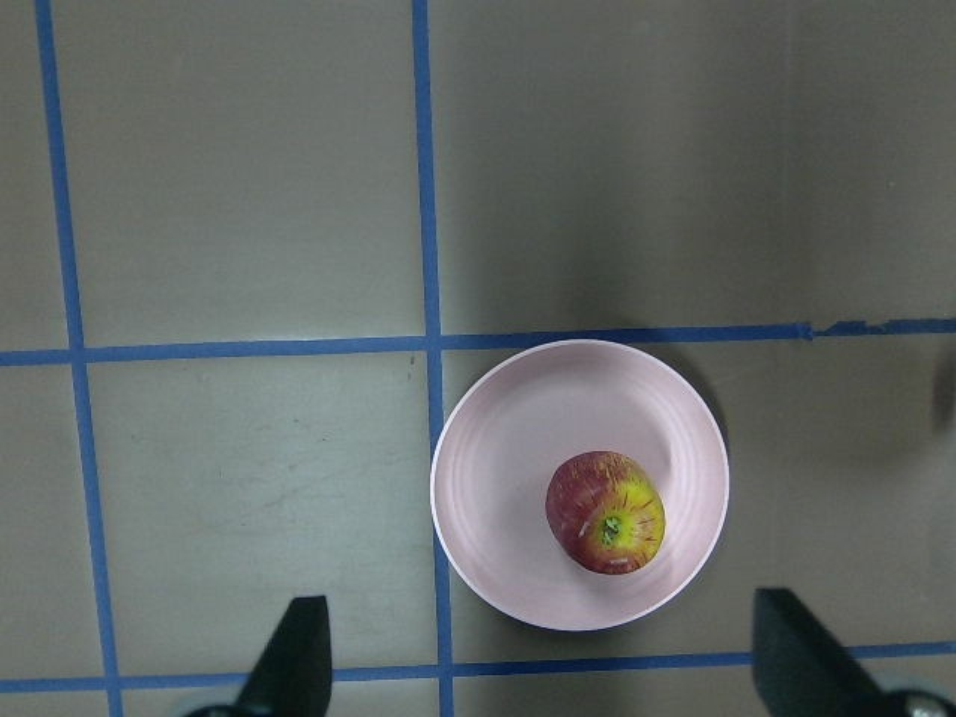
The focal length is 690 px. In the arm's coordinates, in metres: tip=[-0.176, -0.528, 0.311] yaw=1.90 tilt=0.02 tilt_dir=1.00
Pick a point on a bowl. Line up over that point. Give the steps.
Bowl: pixel (562, 399)
Going straight down, the gripper lands at: (494, 391)
Gap right in the image ≈ 0.047 m
Gap up in the image ≈ -0.008 m
Image right, in the arm's axes = (cos(yaw), sin(yaw)) = (cos(1.90), sin(1.90)) = (-0.323, 0.946)
Image up, in the arm's axes = (-sin(yaw), cos(yaw)) = (-0.946, -0.323)
Move = gap right * image right + gap up * image up = 0.047 * (-0.323, 0.946) + (-0.008) * (-0.946, -0.323) = (-0.008, 0.047) m
Target = tip + move = (-0.176, -0.528) + (-0.008, 0.047) = (-0.184, -0.481) m
Length of the move = sqrt((-0.008)^2 + 0.047^2) = 0.048 m
Lined up to begin with (within 0.02 m)? 0.048 >= 0.02, so no
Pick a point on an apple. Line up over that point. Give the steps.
Apple: pixel (602, 504)
Going straight down, the gripper lands at: (494, 391)
Gap right in the image ≈ 0.062 m
Gap up in the image ≈ -0.058 m
Image right, in the arm's axes = (cos(yaw), sin(yaw)) = (cos(1.90), sin(1.90)) = (-0.323, 0.946)
Image up, in the arm's axes = (-sin(yaw), cos(yaw)) = (-0.946, -0.323)
Move = gap right * image right + gap up * image up = 0.062 * (-0.323, 0.946) + (-0.058) * (-0.946, -0.323) = (0.035, 0.077) m
Target = tip + move = (-0.176, -0.528) + (0.035, 0.077) = (-0.141, -0.451) m
Length of the move = sqrt(0.035^2 + 0.077^2) = 0.085 m
Lined up to begin with (within 0.02 m)? 0.085 >= 0.02, so no
